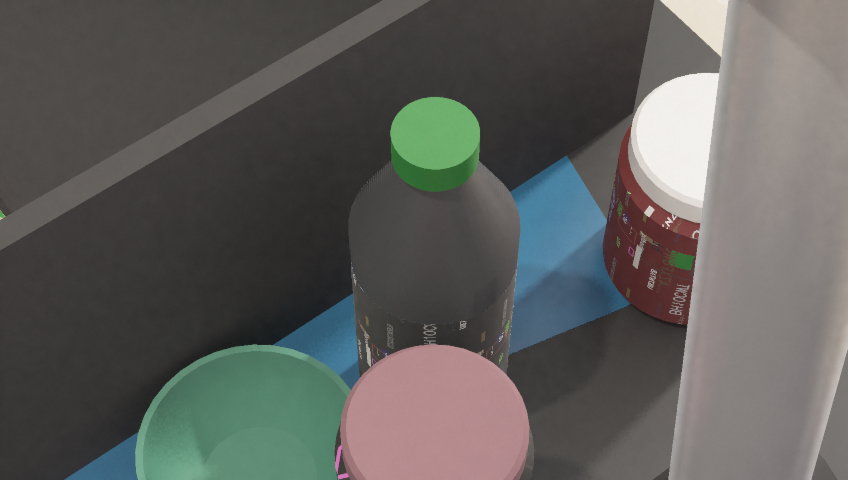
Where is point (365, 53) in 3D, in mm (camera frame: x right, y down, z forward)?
(-22, -69, 565)

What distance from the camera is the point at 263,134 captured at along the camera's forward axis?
1.837 feet

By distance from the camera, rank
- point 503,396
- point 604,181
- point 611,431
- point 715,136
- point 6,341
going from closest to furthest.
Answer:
point 715,136, point 503,396, point 6,341, point 611,431, point 604,181

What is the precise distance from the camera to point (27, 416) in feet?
1.95

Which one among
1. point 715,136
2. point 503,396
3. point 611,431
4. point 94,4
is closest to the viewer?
point 715,136

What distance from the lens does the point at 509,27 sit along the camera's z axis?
61.8 centimetres

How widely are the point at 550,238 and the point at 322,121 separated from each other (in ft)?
0.56

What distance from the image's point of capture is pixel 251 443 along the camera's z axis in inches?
25.69

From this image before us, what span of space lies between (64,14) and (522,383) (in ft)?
1.01

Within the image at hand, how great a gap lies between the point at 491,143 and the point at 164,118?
0.17 meters

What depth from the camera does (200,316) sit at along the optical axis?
2.047 ft

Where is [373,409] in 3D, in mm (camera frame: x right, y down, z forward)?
(-17, 56, 509)

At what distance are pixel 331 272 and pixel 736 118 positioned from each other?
0.35m

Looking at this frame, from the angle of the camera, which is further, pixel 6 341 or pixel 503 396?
pixel 6 341

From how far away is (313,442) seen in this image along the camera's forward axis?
650 mm

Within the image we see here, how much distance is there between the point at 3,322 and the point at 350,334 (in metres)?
0.19

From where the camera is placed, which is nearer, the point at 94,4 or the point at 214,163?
the point at 214,163

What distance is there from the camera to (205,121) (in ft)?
1.76

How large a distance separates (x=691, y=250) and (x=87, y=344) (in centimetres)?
24.5

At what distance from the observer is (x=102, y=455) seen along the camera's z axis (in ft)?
2.15

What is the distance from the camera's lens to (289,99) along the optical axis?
0.55m

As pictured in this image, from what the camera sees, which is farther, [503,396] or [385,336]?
[385,336]

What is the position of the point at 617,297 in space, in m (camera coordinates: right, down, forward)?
(0.088, 0.026, 0.695)
